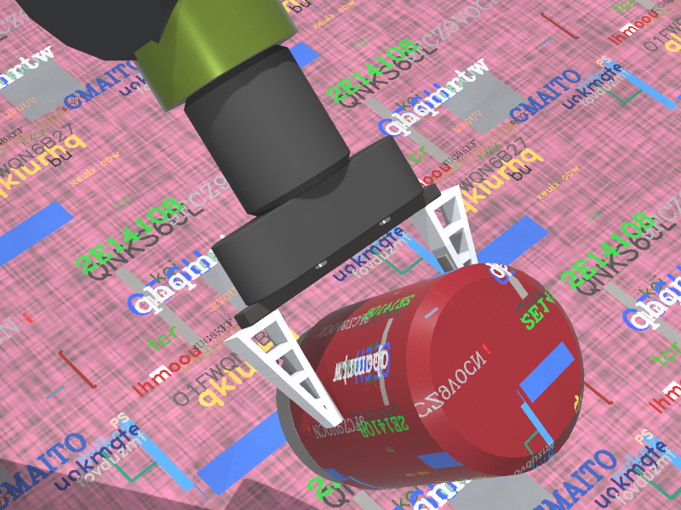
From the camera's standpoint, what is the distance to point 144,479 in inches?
35.63

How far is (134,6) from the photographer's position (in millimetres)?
535

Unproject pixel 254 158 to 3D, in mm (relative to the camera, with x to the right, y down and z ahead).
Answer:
(-32, -36, 552)

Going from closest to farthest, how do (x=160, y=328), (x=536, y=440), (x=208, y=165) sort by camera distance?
(x=536, y=440)
(x=160, y=328)
(x=208, y=165)

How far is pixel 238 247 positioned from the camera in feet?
1.791

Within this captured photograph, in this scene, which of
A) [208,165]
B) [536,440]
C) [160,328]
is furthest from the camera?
[208,165]

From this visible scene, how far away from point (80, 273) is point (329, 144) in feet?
1.558

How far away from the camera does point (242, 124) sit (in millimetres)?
550

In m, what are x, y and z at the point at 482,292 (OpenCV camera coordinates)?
(0.051, 0.014, 0.534)

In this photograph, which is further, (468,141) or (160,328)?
(468,141)

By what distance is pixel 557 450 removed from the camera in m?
0.542

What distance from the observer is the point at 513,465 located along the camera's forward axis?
0.529 meters

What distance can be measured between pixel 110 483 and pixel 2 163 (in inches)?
10.72

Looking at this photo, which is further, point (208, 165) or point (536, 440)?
point (208, 165)

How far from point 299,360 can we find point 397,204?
2.86 inches

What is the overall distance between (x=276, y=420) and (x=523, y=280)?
412mm

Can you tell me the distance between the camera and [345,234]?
0.562m

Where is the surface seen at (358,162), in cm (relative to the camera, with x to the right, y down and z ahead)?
(0.7, -3.5, 57.1)

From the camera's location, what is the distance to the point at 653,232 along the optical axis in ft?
3.364

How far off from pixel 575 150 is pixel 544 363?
549 millimetres

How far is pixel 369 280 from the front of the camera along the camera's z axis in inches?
39.27

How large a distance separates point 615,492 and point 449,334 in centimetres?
41.7

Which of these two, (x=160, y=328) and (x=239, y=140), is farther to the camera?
(x=160, y=328)
